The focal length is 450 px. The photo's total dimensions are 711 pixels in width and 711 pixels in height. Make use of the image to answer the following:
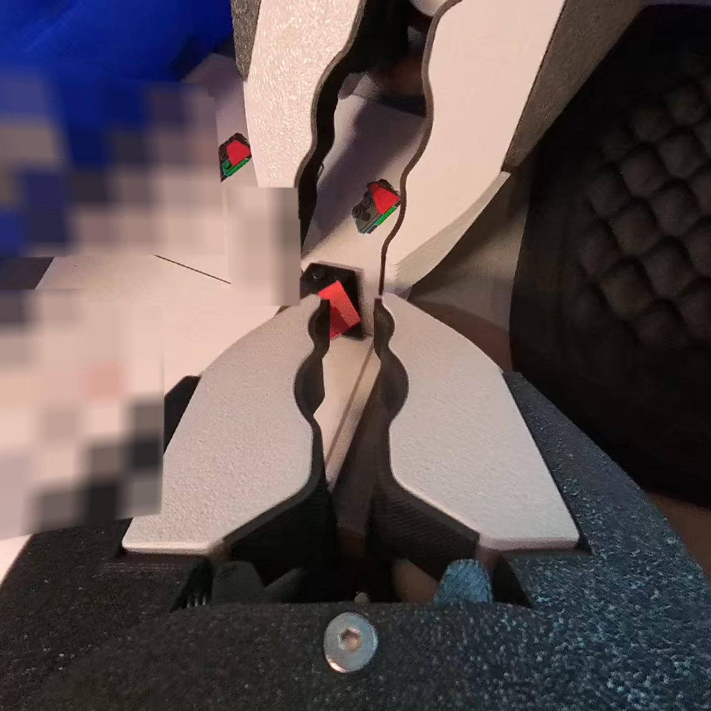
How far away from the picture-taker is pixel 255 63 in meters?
0.12

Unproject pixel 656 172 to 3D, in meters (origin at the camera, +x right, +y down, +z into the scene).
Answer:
(0.101, -0.063, 0.148)

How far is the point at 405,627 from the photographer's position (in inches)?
2.08

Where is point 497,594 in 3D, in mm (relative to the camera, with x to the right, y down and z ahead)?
(20, 33, 65)

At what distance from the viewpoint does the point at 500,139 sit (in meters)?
0.11

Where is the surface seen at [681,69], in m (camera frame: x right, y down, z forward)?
(0.119, -0.105, 0.158)

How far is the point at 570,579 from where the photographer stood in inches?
2.41

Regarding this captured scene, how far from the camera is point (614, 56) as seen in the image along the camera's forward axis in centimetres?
16.1

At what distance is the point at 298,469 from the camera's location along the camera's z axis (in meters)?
0.08

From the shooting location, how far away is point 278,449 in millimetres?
79

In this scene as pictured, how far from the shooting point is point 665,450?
13.1 cm

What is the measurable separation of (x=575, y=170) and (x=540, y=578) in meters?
0.14

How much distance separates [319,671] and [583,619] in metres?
0.03

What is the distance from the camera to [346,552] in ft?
0.46
